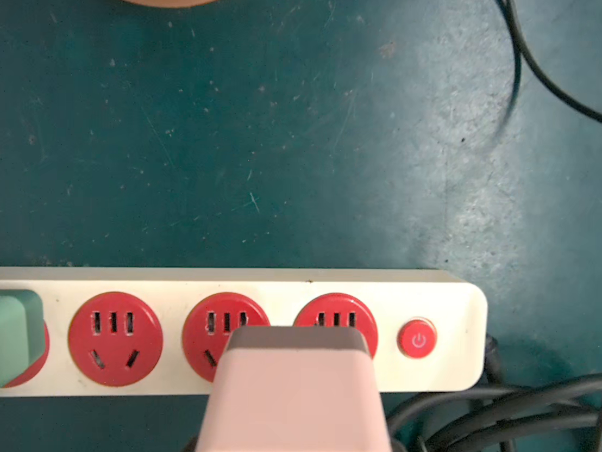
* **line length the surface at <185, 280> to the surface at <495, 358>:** 14.8 cm
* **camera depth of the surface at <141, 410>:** 17.3 cm
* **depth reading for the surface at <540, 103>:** 18.6 cm
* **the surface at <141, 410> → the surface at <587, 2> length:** 28.6 cm
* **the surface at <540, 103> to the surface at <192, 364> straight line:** 19.9 cm
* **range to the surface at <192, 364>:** 14.6 cm
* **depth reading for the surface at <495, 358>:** 17.3 cm
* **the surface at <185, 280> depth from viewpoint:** 14.7 cm
